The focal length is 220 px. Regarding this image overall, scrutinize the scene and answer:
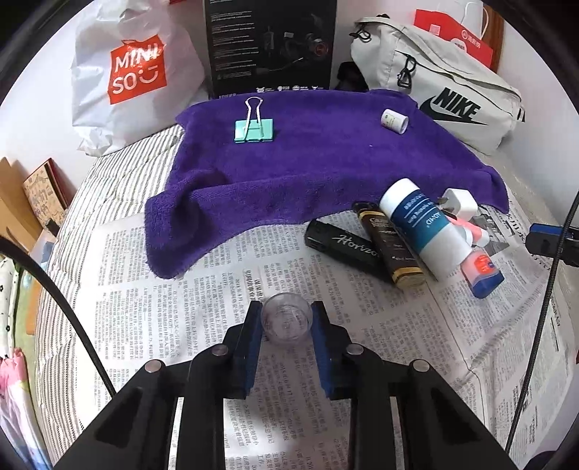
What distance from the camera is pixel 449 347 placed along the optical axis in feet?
0.353

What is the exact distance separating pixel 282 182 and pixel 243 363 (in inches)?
4.25

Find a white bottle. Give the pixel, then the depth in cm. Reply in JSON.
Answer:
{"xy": [423, 228], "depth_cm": 13.0}

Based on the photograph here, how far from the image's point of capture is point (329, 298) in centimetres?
13.5

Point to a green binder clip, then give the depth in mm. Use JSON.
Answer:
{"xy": [254, 130], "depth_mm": 219}

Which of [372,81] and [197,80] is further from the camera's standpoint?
[372,81]

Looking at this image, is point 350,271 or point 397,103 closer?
point 350,271

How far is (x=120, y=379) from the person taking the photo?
0.316ft

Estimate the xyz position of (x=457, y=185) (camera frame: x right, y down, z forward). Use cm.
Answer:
(17.0, -6.5, 16.4)

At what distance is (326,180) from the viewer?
141mm

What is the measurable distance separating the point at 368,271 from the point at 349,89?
0.402 m

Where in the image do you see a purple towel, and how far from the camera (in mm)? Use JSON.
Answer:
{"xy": [326, 159], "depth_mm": 206}

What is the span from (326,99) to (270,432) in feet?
1.199

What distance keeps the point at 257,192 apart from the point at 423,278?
11.8 cm

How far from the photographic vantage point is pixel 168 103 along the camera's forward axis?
0.237 m

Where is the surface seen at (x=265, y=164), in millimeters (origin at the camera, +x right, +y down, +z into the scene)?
(-19, -82, 200)

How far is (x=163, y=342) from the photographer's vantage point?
0.377 ft

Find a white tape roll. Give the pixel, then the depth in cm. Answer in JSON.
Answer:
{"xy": [393, 121], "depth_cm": 23.9}

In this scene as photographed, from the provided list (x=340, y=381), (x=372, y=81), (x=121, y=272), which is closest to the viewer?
(x=340, y=381)

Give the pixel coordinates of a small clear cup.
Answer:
(287, 320)

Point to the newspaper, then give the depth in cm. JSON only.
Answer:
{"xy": [217, 260], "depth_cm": 14.9}

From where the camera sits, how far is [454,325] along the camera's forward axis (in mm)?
116

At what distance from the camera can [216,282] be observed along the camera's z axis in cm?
14.0
